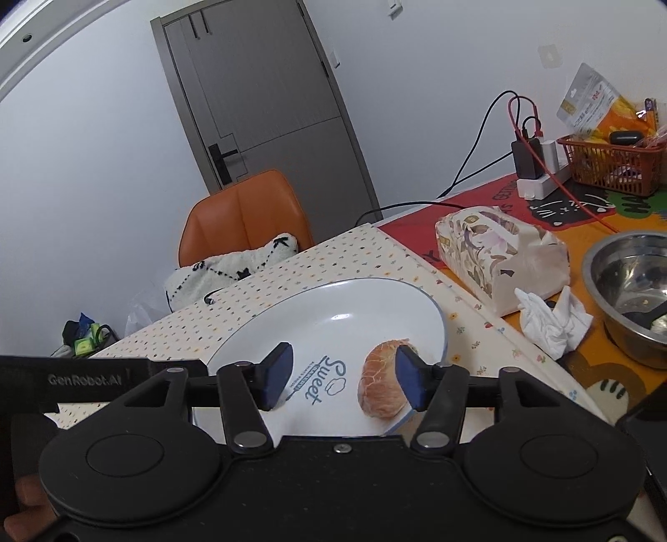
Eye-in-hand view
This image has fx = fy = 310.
- How far off is the tissue pack at pixel (500, 259) from whoever took this picture? Report lengths in cm. Number only.
= 22.4
- Is the gap between the camera and the spot at pixel (436, 73) smaller than 130 cm? Answer yes or no.
= yes
- I need to know which of the spot at pixel (185, 235) and the spot at pixel (156, 278) is farther from the camera.
= spot at pixel (156, 278)
- Which is closer: the spot at pixel (532, 359), the spot at pixel (566, 115)?
= spot at pixel (532, 359)
- Estimate how far from the lens the spot at pixel (157, 226) is. Report lengths in cm. Number only.
= 154.1
- Please determine how far apart the tissue pack at pixel (500, 259) and the spot at pixel (157, 226) are. Report lengths in cm. Number only.
= 178.9
- Can you tell how far the spot at pixel (99, 170) is from the camera? Report lengths in cm. Number only.
= 132.2
